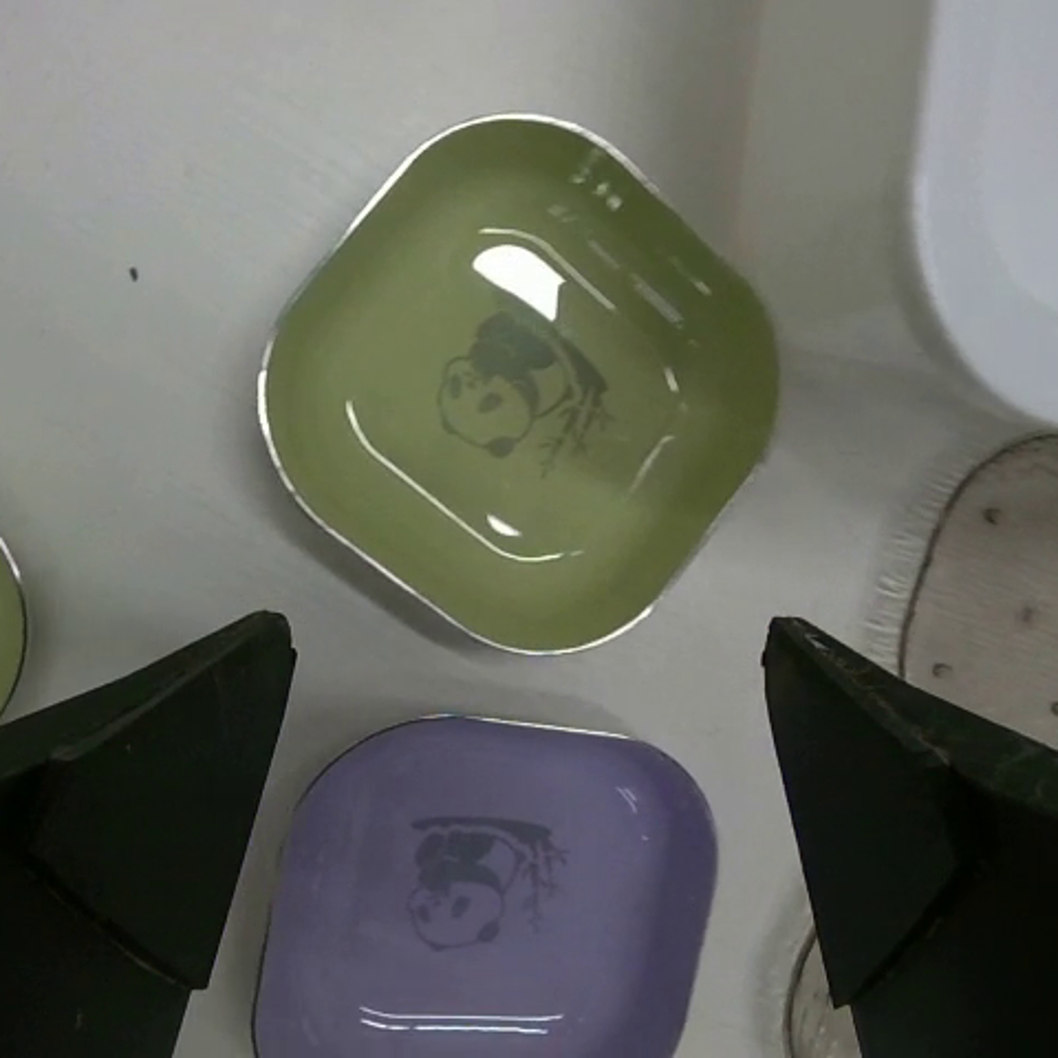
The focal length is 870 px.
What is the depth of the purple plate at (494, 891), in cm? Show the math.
True size ≈ 14.7 cm
Opposite edges: (278, 888), (713, 888)
Size in the image = 713 - 278 = 435 px
Depth = focal length × true size / size in the image = 870 × 14.7 / 435 = 29.4 cm
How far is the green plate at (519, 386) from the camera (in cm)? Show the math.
True size ≈ 14.2 cm
Opposite edges: (344, 241), (709, 526)
Size in the image = √((709 - 344)² + (526 - 241)²) = 463 px
Depth = focal length × true size / size in the image = 870 × 14.2 / 463 = 26.7 cm
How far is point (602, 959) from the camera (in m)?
0.315
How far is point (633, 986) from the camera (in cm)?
31.1
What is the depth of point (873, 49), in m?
0.191
